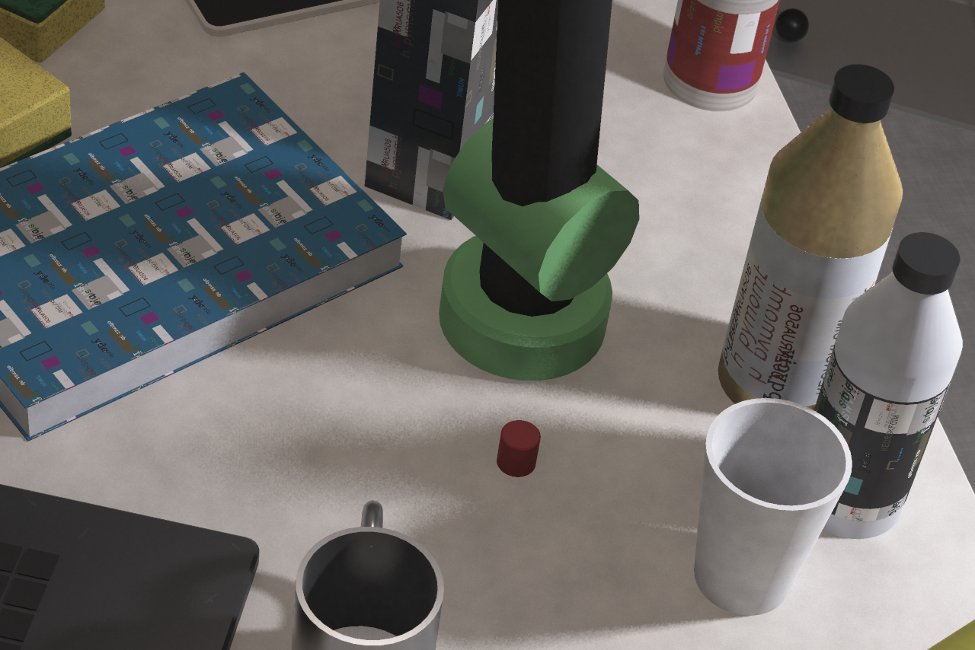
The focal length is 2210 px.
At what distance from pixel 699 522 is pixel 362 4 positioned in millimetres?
491

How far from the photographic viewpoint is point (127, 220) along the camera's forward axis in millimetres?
1250

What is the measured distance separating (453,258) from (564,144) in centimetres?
14.4

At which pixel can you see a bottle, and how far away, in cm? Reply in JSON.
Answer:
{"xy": [891, 381], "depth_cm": 108.9}

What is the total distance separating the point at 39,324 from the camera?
1.188m

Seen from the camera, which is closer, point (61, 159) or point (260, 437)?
point (260, 437)

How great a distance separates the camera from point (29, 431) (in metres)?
1.163

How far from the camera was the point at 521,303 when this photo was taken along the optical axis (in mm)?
1212

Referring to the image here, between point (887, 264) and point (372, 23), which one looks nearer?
point (372, 23)

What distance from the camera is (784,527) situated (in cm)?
106.7

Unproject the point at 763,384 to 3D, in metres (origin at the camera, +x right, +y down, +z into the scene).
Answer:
(0.151, 0.033, 1.211)

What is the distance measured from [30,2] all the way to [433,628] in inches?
21.30

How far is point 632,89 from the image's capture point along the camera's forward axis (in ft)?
4.654

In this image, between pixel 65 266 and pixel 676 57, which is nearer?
pixel 65 266

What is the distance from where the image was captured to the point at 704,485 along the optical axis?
1.092m

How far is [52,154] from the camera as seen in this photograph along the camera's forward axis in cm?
128.2

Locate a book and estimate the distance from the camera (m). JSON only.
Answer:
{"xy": [170, 248], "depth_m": 1.238}

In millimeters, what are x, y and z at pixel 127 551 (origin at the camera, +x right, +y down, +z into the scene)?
(-180, 113, 1107)

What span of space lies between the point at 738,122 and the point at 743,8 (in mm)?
84
